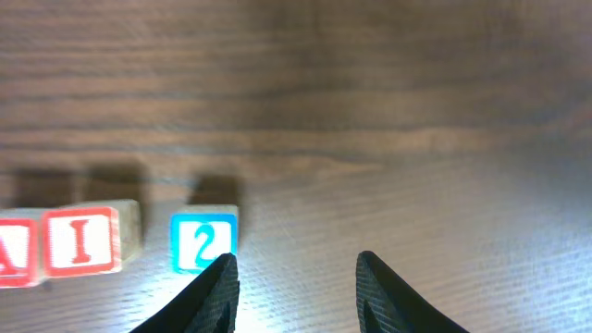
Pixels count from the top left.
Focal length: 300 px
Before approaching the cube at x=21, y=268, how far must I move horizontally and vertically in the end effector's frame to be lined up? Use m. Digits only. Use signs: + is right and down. (-0.117, 0.023)
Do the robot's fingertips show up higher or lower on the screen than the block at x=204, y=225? lower
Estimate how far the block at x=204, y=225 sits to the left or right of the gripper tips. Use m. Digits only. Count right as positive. -0.041
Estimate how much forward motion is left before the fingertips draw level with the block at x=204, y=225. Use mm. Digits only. 44
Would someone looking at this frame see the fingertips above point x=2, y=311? yes
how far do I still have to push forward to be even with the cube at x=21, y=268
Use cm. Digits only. 2.6
